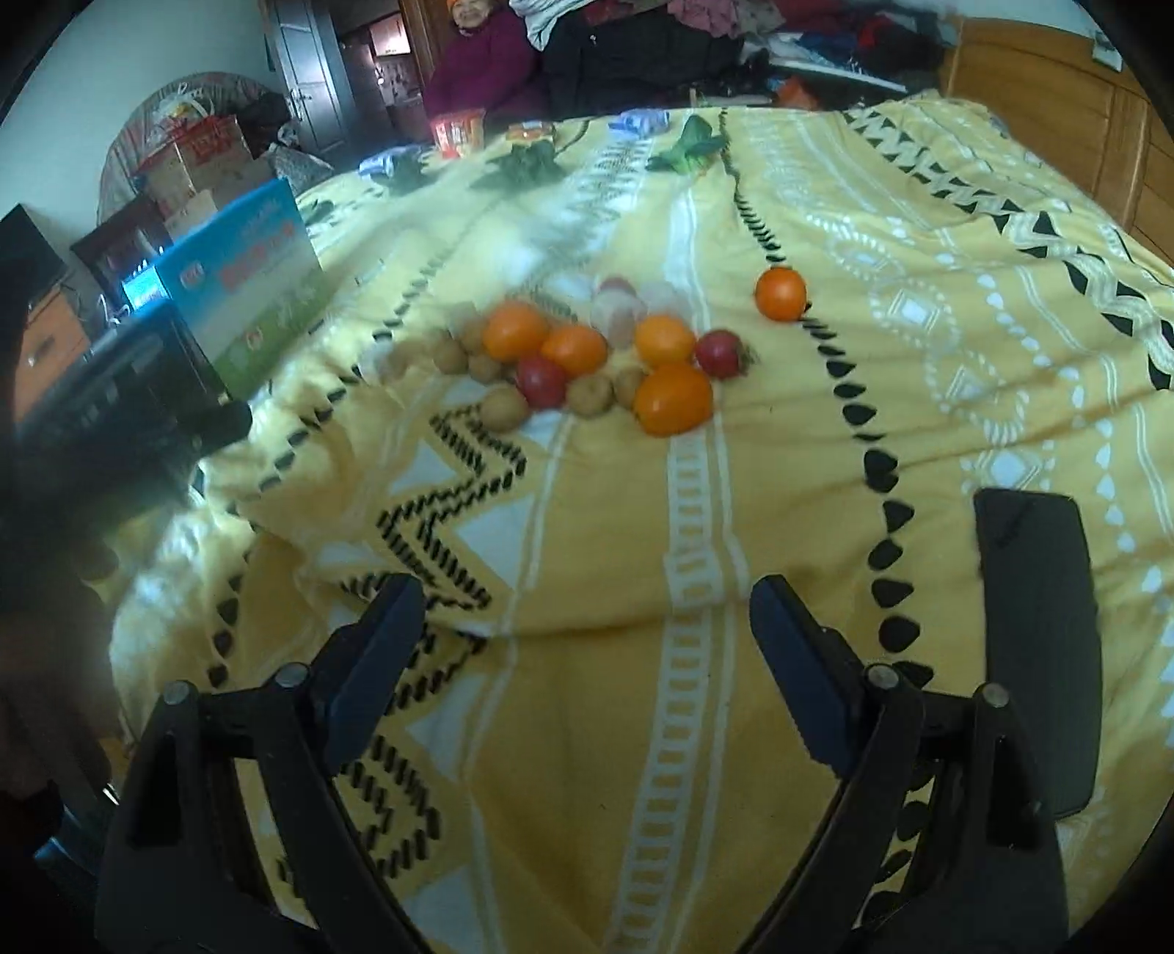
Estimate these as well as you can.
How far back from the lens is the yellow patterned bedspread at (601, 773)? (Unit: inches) Its depth is about 4.7 inches.
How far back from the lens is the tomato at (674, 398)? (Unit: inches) Its depth is about 8.3 inches.
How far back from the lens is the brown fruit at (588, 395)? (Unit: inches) Its depth is about 9.4 inches.
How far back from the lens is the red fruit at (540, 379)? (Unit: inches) Its depth is about 9.5 inches.
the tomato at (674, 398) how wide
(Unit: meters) I'd say 0.040 meters.
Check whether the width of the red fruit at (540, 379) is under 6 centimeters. yes
